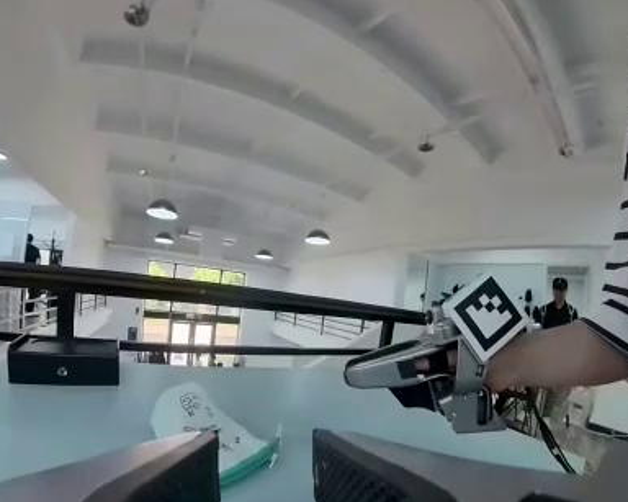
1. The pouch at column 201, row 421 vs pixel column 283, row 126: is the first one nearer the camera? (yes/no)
Yes
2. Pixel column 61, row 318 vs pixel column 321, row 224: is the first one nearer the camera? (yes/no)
Yes
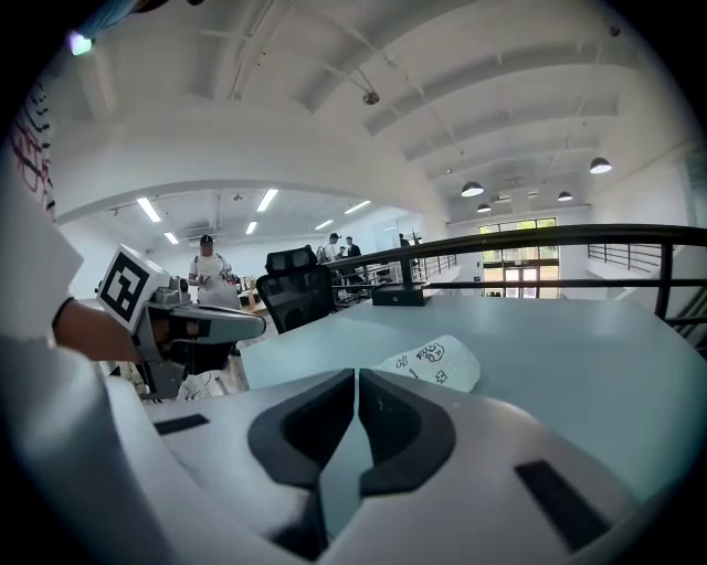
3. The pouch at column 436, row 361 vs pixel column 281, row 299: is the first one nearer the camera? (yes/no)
Yes
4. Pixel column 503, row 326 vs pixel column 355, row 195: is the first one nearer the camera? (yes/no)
Yes
